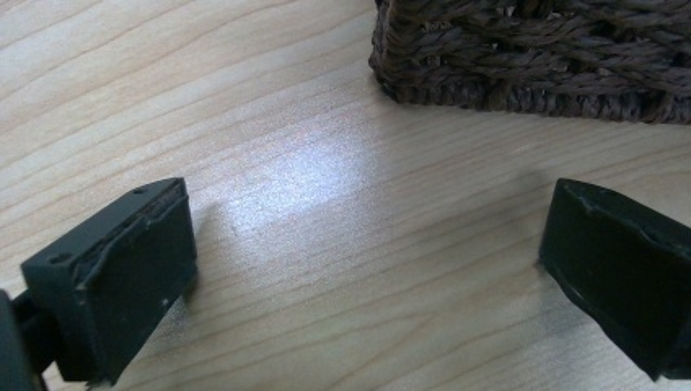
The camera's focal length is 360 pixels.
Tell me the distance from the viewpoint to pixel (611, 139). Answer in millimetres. Estimated at 105 millimetres.
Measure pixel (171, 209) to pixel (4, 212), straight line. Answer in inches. They're about 2.5 inches apart.
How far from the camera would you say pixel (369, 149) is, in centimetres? It's about 10.4 centimetres away.
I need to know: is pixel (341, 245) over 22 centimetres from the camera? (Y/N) N
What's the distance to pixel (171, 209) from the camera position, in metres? I'd say 0.074 metres.
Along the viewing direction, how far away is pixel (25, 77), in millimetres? About 109 millimetres from the camera.
